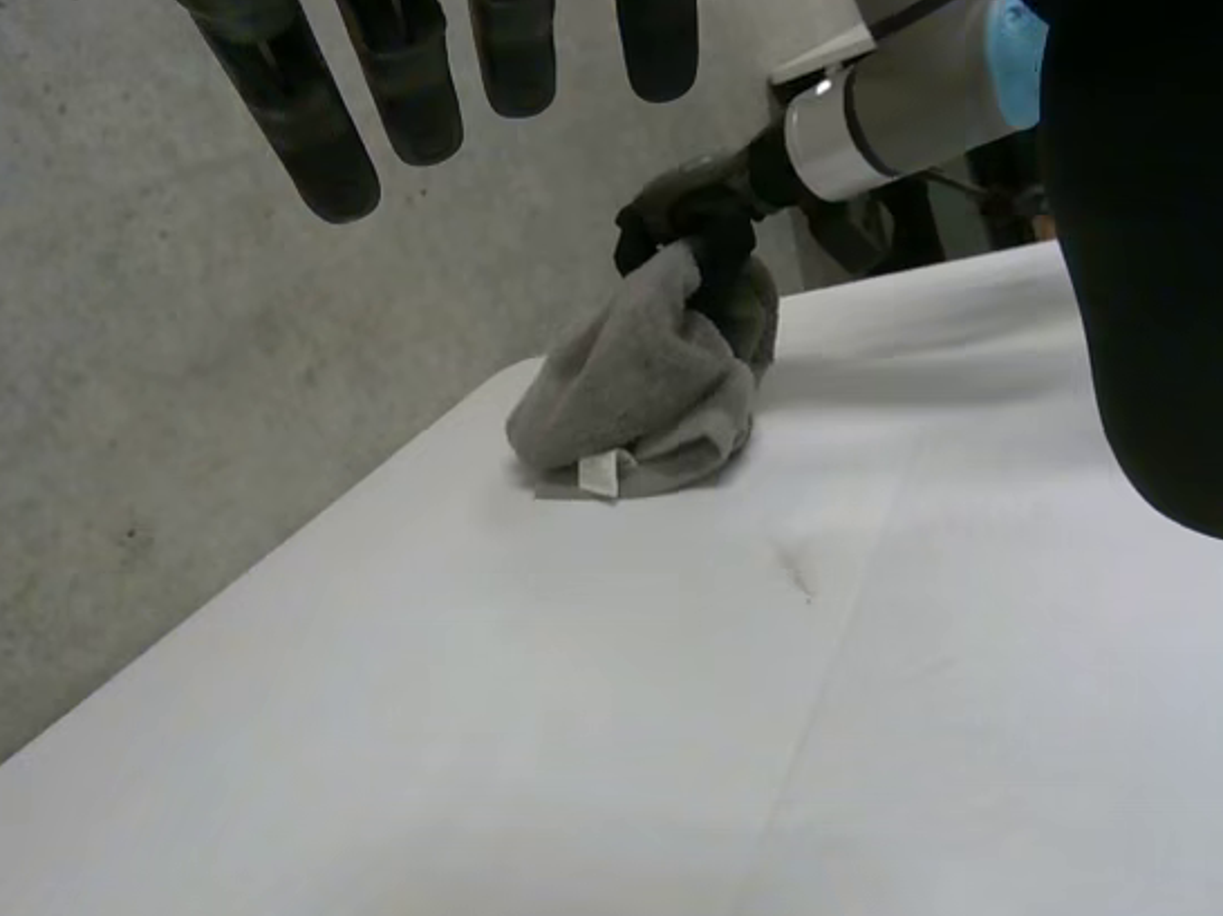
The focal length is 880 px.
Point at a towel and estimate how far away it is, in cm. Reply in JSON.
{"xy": [637, 406], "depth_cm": 54.0}
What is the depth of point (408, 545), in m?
0.623
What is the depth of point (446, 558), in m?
0.576
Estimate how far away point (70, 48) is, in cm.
65.2
